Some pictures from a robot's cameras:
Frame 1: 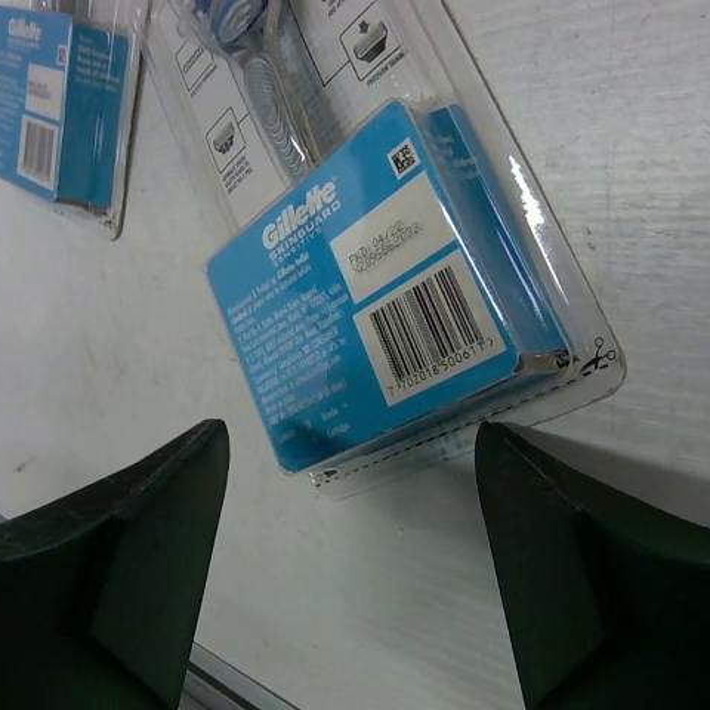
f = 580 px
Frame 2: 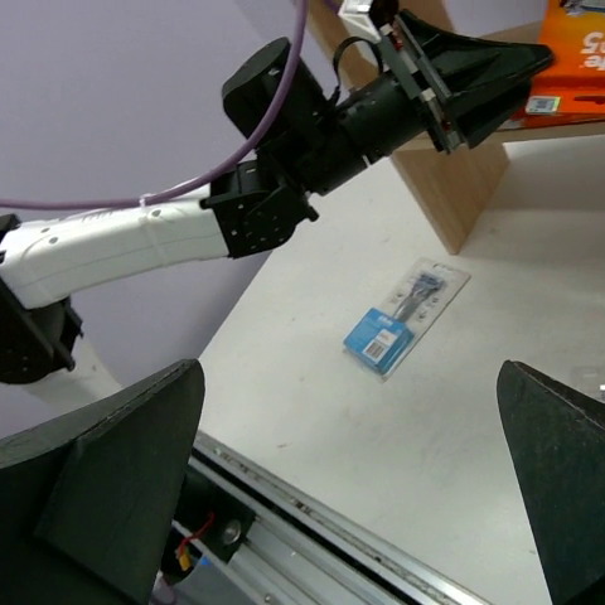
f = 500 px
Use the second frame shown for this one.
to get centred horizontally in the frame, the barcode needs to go left.
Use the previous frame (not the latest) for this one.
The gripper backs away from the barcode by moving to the right.
